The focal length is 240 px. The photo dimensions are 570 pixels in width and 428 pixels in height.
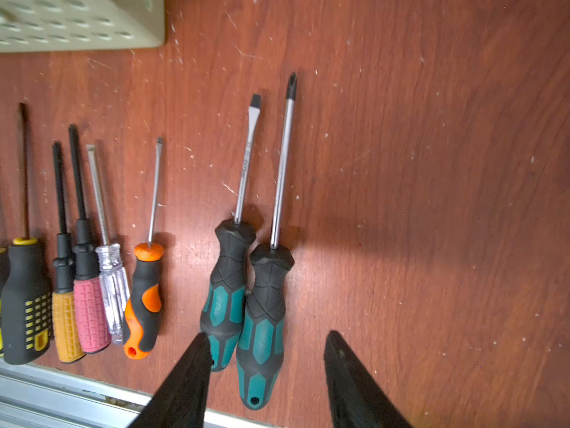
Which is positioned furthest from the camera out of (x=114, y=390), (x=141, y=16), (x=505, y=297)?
(x=114, y=390)

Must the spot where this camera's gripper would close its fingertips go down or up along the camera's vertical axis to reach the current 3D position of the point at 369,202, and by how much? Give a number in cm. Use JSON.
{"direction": "up", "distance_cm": 5.7}

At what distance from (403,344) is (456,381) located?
0.145 ft

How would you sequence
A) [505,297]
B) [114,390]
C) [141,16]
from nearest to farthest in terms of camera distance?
1. [141,16]
2. [505,297]
3. [114,390]

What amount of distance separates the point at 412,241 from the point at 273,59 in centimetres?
14.2

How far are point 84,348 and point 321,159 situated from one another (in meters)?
0.220

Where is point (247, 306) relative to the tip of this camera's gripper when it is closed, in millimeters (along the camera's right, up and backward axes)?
(-21, -8, -65)

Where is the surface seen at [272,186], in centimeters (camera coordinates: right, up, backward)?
(-0.9, 1.7, -16.4)

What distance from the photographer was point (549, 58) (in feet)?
0.462

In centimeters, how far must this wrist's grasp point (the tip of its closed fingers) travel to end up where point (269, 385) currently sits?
8.5

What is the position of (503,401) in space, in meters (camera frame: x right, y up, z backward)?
(0.151, -0.121, -0.176)

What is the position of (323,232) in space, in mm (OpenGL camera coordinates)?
(26, -12, -166)

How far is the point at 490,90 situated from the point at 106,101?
0.248 metres

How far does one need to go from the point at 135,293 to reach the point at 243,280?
0.081 meters

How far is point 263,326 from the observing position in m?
0.154

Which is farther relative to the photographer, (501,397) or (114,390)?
(114,390)

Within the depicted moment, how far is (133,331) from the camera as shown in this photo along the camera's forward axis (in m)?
0.166

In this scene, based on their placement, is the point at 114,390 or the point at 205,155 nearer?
the point at 205,155

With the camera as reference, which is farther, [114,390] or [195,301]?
[114,390]

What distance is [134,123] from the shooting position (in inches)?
6.49

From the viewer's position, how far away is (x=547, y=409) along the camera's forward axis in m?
0.174

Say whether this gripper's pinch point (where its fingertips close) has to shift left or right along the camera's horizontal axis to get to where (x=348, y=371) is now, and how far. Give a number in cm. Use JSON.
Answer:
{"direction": "right", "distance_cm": 2.3}

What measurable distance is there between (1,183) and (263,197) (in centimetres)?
21.4

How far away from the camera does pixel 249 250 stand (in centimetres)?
17.2

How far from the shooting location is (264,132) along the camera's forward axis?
0.159 meters

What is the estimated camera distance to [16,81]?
0.547 ft

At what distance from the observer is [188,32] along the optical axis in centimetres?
15.2
